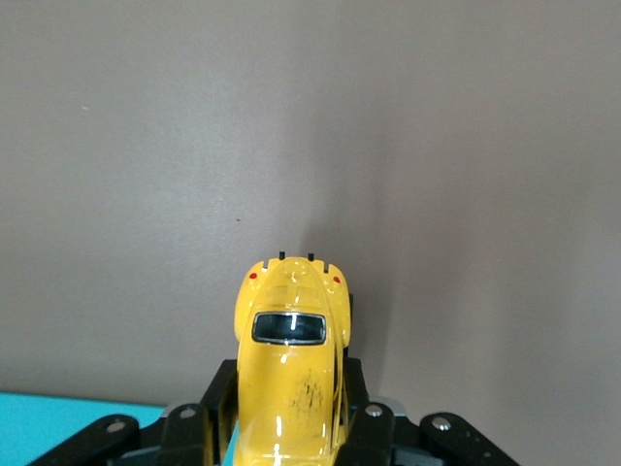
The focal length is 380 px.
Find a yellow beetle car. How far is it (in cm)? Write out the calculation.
Pixel: (292, 308)
Opposite edges: (237, 359), (342, 360)
Apparent span = √((342 − 237)² + (360 − 359)²) = 105 px
Real span ≈ 4.0 cm
Depth = focal length × real span ÷ apparent span = 380 × 4.0 ÷ 105 = 14.5 cm
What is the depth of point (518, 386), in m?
0.294
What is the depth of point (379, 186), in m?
0.272
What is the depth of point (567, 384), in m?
0.298
